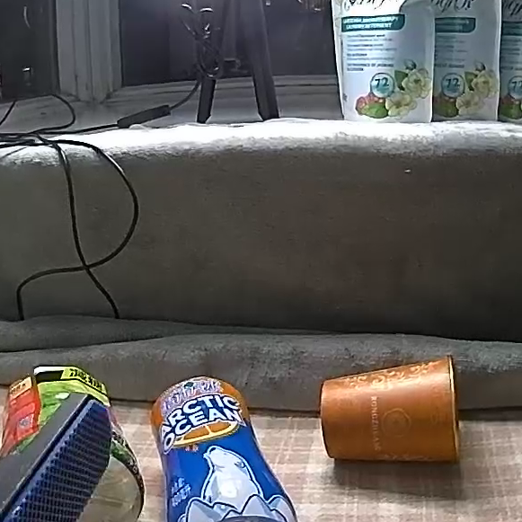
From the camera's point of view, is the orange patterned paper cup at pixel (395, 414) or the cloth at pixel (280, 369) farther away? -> The cloth.
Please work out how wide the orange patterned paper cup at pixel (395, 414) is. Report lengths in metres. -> 0.057 m.
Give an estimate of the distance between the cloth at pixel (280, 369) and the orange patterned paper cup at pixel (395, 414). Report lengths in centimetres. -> 11.0 cm.
